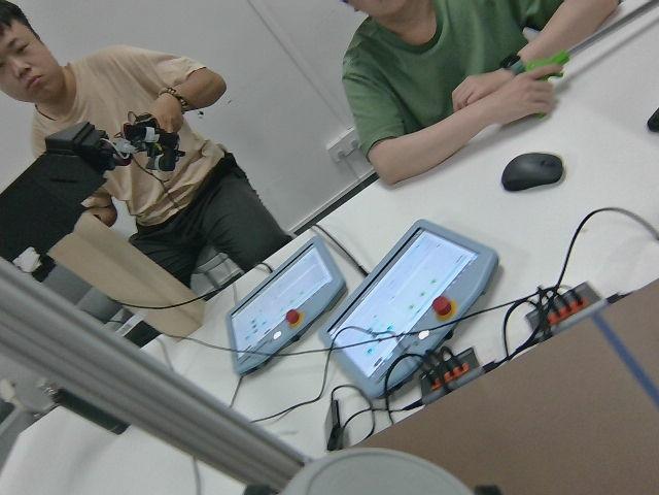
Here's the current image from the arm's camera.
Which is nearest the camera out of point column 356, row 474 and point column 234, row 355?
point column 356, row 474

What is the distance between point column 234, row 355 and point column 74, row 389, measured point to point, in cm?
59.0cm

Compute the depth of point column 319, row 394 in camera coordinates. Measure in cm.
83.1cm

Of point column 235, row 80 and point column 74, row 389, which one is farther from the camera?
point column 235, row 80

